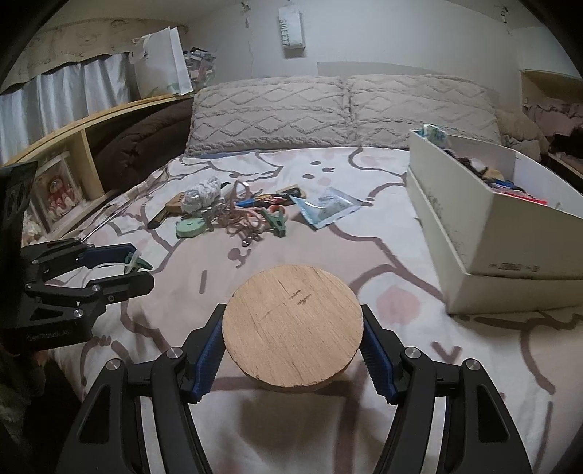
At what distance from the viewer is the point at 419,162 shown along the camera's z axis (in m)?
0.286

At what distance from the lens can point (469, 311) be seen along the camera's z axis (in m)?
0.153

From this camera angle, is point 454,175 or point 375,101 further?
point 375,101

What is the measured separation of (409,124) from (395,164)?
355 millimetres

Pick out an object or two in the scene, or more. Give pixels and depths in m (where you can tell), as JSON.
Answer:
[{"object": "white box", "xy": [510, 233]}, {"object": "bed", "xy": [464, 389]}, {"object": "round wooden disc", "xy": [292, 328], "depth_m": 0.095}, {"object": "green clip", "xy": [137, 263], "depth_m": 0.152}]

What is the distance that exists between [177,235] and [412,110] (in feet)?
2.811

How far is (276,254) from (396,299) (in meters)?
0.140

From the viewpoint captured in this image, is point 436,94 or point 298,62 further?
point 298,62

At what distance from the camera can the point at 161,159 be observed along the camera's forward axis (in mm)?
692

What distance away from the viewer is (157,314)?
192 mm

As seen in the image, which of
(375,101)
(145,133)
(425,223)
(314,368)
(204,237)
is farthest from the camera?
(375,101)

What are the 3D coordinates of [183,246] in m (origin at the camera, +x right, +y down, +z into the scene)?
(-0.156, -0.006, 0.292)

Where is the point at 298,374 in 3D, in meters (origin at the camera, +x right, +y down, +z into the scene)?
(0.002, 0.049, 0.080)

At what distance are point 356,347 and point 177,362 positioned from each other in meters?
0.072

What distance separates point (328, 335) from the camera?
9.2cm

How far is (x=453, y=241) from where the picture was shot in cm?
17.1

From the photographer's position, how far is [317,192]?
0.381 meters

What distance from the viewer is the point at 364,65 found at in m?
0.890
